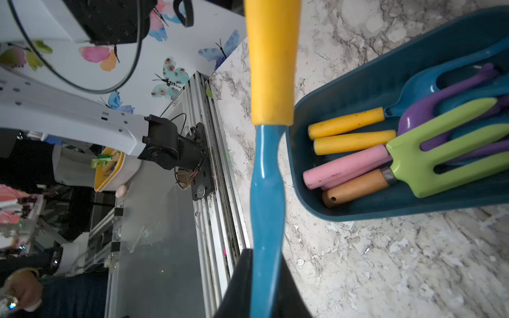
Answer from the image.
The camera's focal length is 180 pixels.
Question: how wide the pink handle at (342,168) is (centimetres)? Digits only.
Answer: 2

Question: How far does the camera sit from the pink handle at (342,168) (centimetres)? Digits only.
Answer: 22

